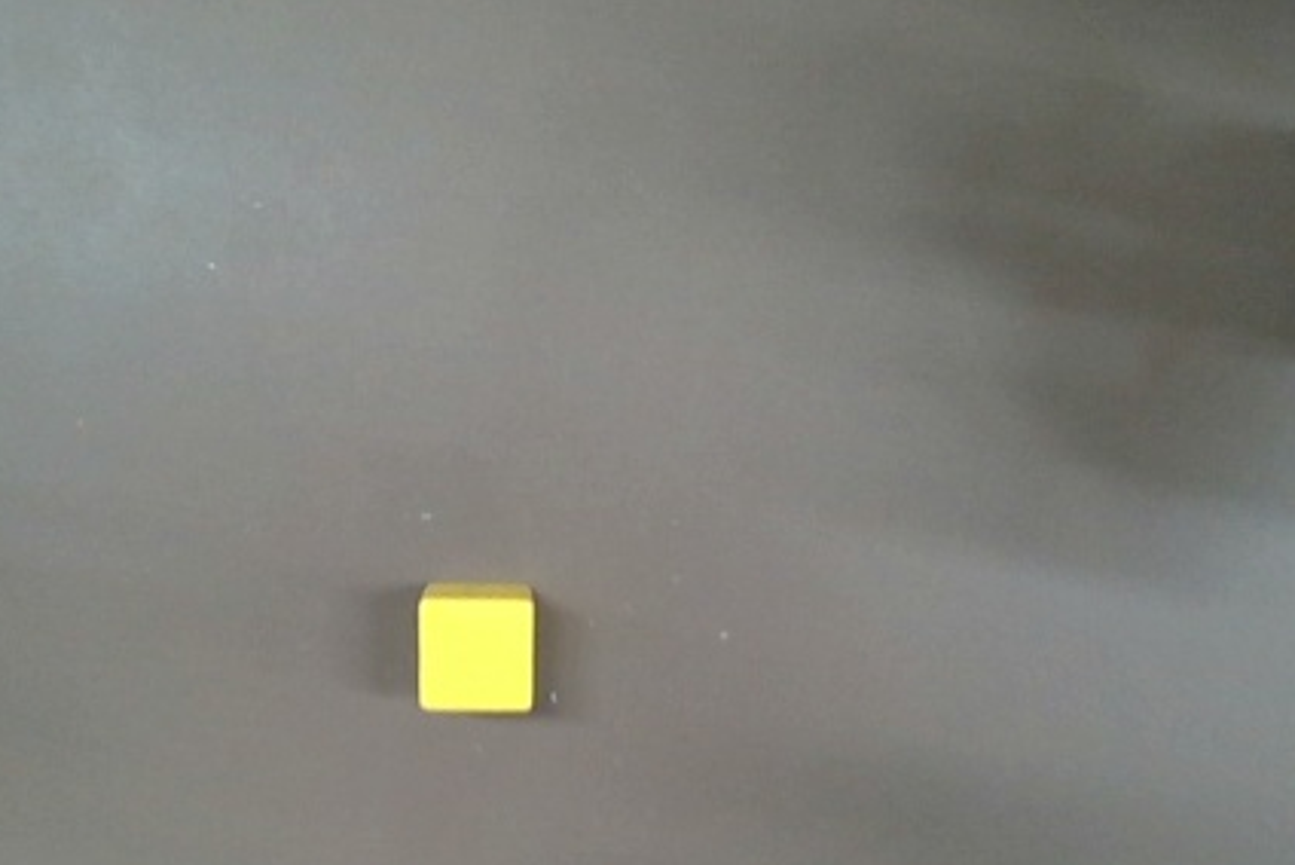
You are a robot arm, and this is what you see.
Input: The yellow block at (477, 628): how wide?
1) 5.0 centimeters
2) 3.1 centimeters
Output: 1)
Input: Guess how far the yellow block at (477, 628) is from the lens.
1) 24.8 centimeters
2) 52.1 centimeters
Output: 2)
